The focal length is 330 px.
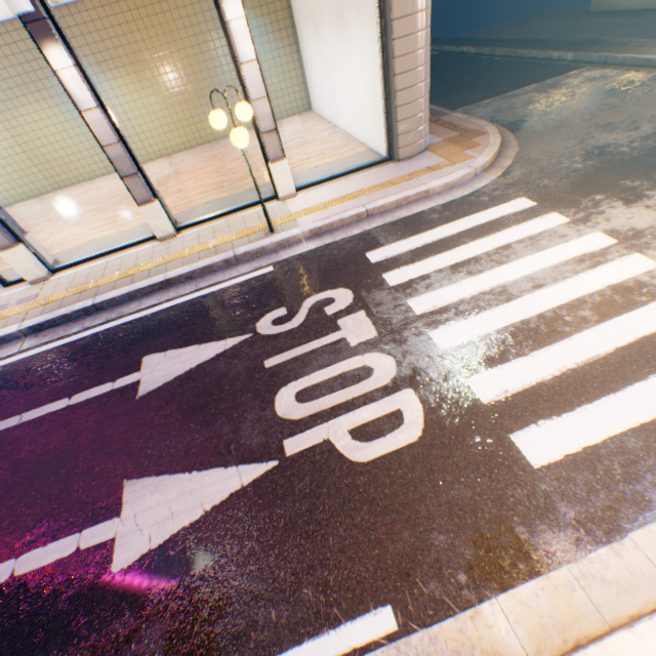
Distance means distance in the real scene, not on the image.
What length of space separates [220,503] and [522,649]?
266 cm

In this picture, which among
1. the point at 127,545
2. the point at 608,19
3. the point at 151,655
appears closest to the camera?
the point at 151,655

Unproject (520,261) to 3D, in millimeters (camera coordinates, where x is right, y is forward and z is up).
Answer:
(2872, 4902, 988)

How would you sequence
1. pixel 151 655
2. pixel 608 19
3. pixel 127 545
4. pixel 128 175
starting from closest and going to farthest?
pixel 151 655 → pixel 127 545 → pixel 128 175 → pixel 608 19

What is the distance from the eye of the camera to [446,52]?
17.0 m

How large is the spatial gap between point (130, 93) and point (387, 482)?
569 inches

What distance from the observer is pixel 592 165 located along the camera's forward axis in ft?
21.0

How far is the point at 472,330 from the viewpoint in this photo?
13.7 ft

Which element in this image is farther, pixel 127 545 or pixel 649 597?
pixel 127 545

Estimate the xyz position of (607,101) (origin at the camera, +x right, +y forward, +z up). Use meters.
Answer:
(7.17, 8.41, 5.80)

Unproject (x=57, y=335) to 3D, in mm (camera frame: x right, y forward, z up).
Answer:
(-4928, 5984, -140)

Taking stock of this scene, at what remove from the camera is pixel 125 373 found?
4930 millimetres

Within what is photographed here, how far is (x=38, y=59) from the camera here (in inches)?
398

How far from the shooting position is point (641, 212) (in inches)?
202

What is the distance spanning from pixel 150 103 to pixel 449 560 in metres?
15.1

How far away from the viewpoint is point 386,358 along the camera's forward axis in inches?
164

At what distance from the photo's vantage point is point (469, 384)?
3.67m

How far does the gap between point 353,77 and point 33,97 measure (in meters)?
10.5

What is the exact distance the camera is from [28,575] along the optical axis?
10.5 feet

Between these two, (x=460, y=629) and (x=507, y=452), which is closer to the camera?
(x=460, y=629)

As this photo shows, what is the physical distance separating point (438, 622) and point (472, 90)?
14.5 metres

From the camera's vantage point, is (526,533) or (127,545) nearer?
(526,533)

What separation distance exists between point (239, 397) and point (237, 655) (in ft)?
7.81
